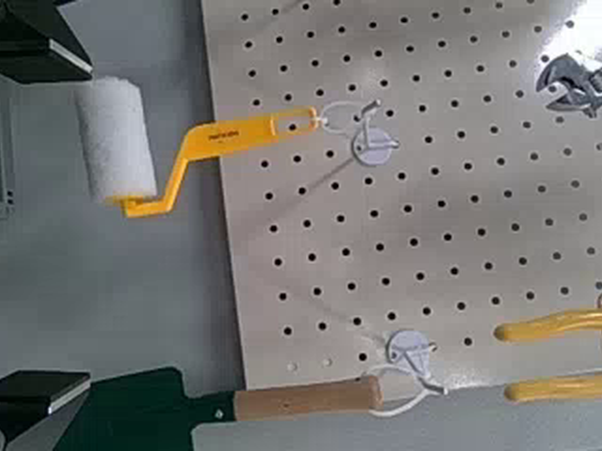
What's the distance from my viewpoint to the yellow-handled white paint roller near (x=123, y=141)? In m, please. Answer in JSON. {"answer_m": 0.252}
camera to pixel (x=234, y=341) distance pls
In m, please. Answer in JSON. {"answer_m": 0.364}
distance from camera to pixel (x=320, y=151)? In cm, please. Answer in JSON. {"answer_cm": 35.6}
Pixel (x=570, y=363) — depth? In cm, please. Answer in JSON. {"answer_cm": 32.7}
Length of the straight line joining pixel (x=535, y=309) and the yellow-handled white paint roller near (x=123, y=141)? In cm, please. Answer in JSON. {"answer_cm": 33.5}
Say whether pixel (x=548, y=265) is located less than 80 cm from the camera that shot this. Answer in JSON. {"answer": true}
